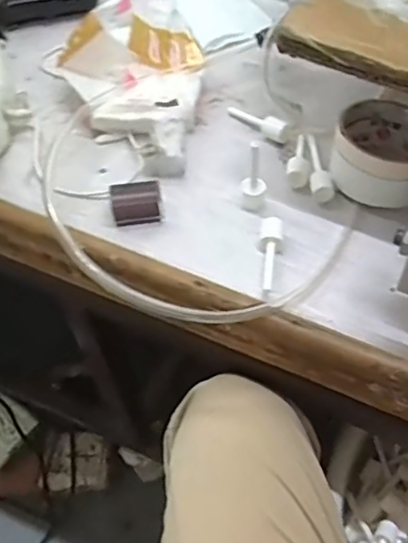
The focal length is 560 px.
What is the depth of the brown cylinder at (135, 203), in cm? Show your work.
Edge pixels: (110, 206), (161, 199)
Physical size ≈ 4.1 cm
Apparent size = √((161 − 110)² + (206 − 199)²) = 51 px
Distance from the camera = focal length × physical size ÷ apparent size = 560 × 4.1 ÷ 51 = 45.0 cm
